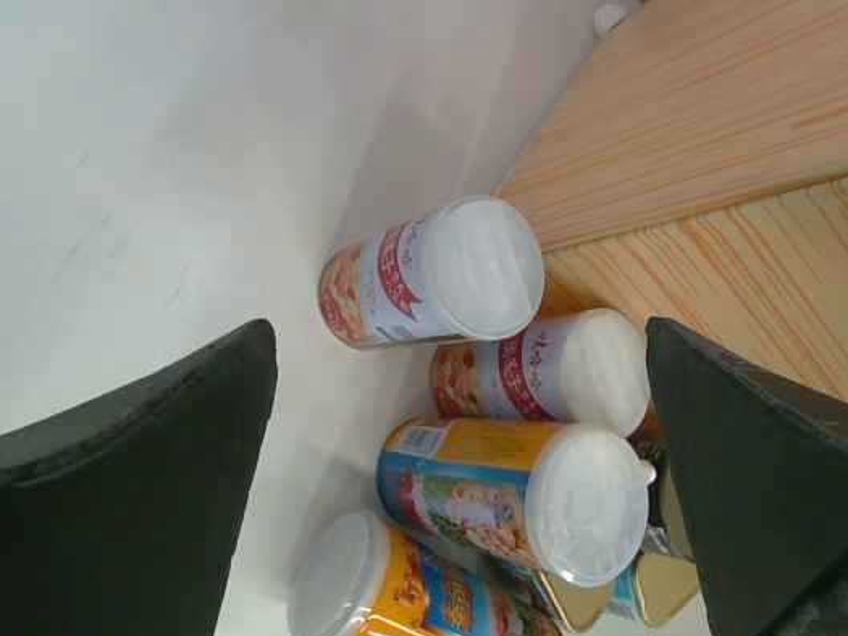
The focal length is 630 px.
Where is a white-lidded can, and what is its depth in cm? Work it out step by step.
Location: (454, 273)
Edges: (427, 216), (434, 338)
Apparent size = √((434 − 427)² + (338 − 216)²) = 122 px
Real size ≈ 5.6 cm
Distance from the camera = focal length × real size / apparent size = 630 × 5.6 / 122 = 28.9 cm
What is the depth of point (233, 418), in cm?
12.1
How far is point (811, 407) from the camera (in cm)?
9.2
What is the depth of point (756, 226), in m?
0.249
